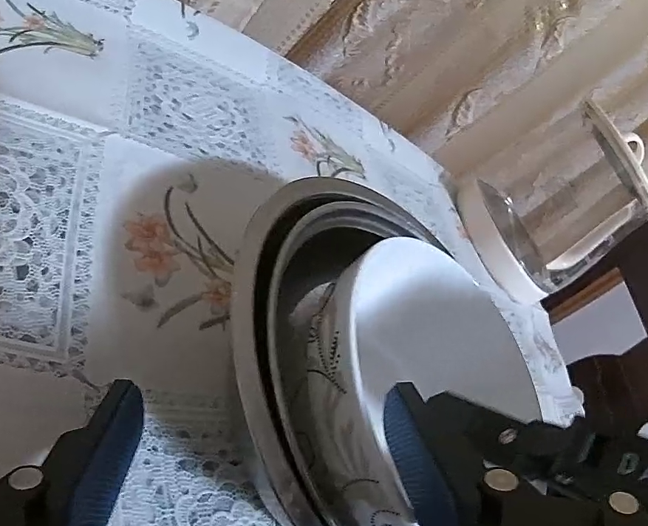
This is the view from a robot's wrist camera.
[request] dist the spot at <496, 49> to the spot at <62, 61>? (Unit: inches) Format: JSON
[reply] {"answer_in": 24.5}
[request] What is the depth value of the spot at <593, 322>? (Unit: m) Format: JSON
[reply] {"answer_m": 1.903}
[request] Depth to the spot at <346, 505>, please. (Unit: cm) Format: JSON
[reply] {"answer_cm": 9.6}
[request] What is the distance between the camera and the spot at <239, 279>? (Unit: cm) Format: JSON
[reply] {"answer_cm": 10.9}
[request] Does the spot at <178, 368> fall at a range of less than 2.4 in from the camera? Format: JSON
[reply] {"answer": false}
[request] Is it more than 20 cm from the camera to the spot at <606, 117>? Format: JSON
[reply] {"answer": true}
